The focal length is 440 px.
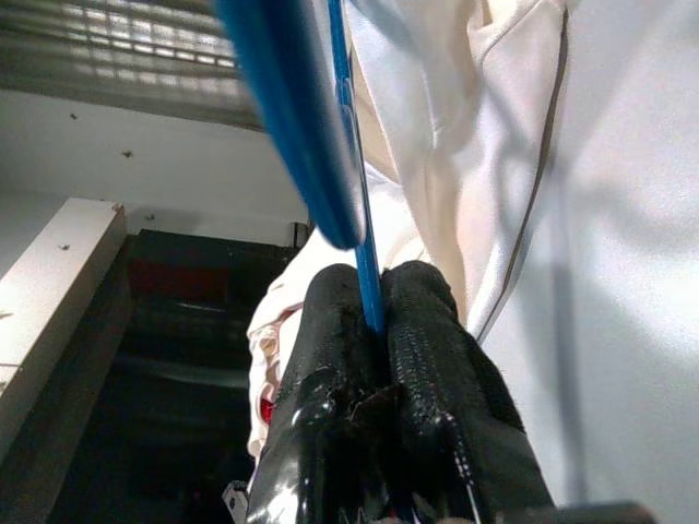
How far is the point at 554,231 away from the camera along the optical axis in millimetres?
152

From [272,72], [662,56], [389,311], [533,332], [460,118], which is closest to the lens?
[272,72]

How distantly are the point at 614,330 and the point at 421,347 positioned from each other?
3.17 inches

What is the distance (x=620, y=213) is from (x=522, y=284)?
0.053 meters

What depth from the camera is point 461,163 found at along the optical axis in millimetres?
199

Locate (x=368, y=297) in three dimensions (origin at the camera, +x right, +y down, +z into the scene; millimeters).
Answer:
(3, 7, 75)

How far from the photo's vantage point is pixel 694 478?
0.091 meters

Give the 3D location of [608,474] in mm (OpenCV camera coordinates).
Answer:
(68, 57, 114)

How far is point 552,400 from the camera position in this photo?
14.2 cm

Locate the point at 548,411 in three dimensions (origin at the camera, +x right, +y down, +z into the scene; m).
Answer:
(0.065, 0.050, 0.143)

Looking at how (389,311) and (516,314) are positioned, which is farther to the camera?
(516,314)

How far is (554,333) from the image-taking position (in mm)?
145

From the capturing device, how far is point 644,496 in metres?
0.102

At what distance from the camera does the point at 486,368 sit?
2.58 inches

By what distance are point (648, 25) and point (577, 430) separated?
114mm

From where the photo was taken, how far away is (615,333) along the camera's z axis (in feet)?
0.386

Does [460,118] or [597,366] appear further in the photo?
[460,118]

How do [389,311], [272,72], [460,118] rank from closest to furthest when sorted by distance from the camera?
[272,72] < [389,311] < [460,118]

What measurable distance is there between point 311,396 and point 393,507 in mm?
20

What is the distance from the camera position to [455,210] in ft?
0.672

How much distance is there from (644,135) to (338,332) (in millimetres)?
101

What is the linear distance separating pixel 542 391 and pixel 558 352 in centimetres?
1.6
